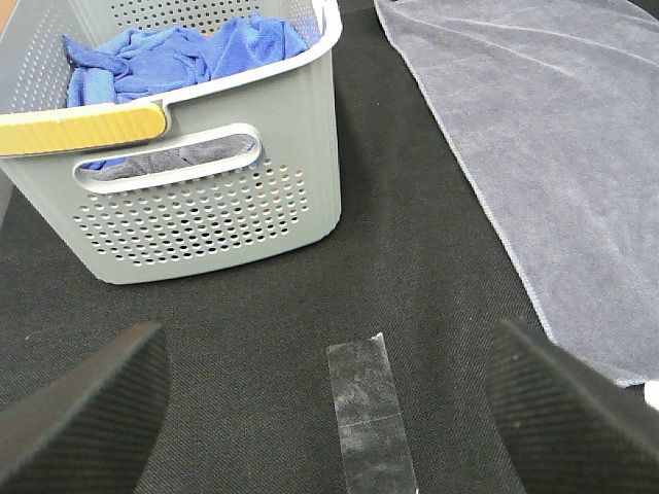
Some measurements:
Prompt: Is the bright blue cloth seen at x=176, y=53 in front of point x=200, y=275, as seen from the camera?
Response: no

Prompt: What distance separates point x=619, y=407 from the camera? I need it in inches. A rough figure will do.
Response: 3 inches

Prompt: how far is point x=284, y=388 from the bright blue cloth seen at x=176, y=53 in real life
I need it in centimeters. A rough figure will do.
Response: 38 centimeters

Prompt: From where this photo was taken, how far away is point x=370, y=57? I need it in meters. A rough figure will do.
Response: 0.65 meters

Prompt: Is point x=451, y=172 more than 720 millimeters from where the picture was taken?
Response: no

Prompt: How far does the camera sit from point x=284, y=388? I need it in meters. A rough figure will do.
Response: 0.38 meters

